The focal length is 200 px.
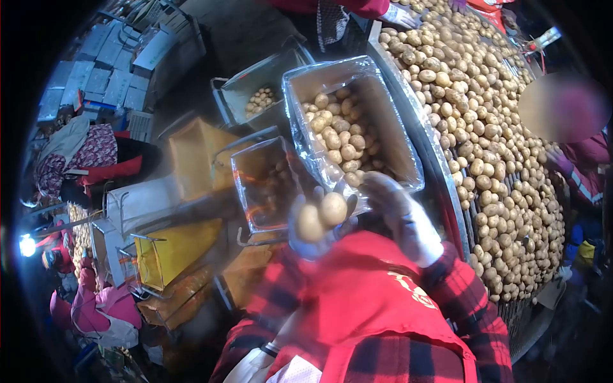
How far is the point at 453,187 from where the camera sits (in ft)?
1.392

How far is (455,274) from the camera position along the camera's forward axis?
0.812 feet

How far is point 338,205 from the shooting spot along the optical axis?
345mm

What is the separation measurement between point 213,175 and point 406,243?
0.602 metres

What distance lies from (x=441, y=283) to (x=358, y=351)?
19.1 centimetres

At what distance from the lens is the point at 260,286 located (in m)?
0.370

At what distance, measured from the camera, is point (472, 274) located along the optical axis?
248mm

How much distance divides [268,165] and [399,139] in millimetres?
796

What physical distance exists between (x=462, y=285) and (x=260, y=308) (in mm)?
376

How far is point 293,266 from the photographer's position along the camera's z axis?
37.2 cm

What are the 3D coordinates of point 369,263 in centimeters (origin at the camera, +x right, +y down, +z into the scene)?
(10.2, 10.4, 38.7)

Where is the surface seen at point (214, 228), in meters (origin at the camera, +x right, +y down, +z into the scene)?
(-0.755, 0.109, 1.280)

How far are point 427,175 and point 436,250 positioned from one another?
1.192ft

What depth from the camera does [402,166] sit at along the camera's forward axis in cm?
51.2

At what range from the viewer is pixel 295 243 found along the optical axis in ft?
1.287

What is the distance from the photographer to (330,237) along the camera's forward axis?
382mm

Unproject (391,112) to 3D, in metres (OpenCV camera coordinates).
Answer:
(0.195, -0.271, 0.457)
